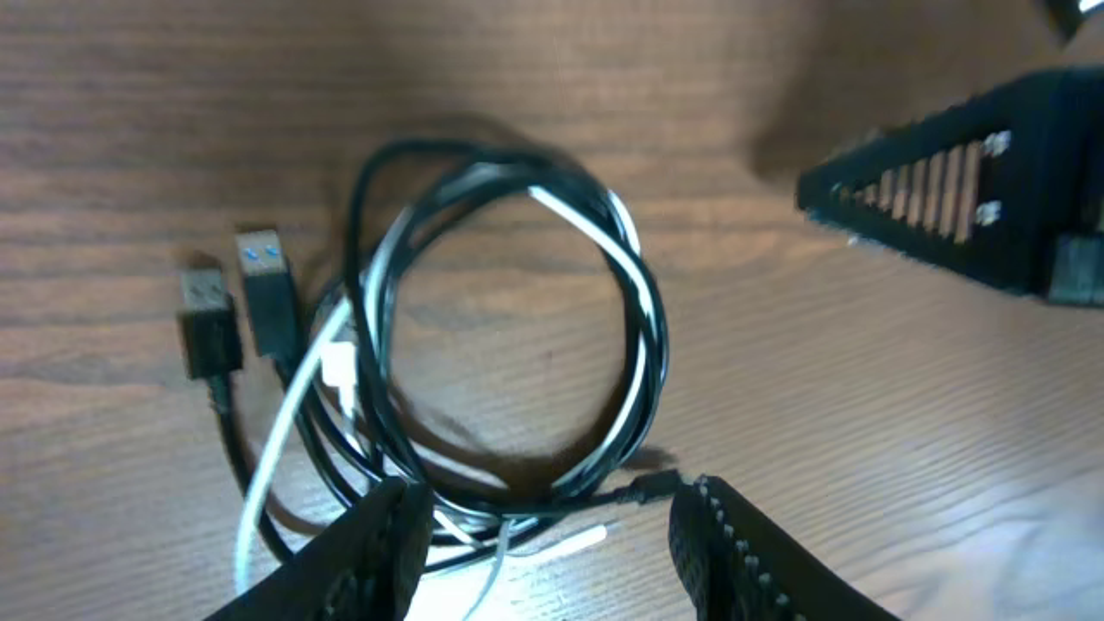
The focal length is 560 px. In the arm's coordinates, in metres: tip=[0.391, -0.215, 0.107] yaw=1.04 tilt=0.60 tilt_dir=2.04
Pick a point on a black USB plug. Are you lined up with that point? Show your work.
Black USB plug: at (209, 318)
Where the gripper would land if it went straight down: (440, 414)
Offset right in the image: about -0.074 m
Offset up in the image: about 0.033 m
Image right, in the arm's axes = (cos(yaw), sin(yaw)) = (cos(1.04), sin(1.04)) = (0.506, 0.862)
Image up, in the arm's axes = (-sin(yaw), cos(yaw)) = (-0.862, 0.506)
Move = offset right * image right + offset up * image up = -0.074 * (0.506, 0.862) + 0.033 * (-0.862, 0.506) = (-0.066, -0.047) m
Target = tip + move = (0.391, -0.215) + (-0.066, -0.047) = (0.325, -0.262) m
Length of the move = sqrt((-0.066)^2 + (-0.047)^2) = 0.081 m
Lined up (within 0.02 m)? 0.081 >= 0.02, so no
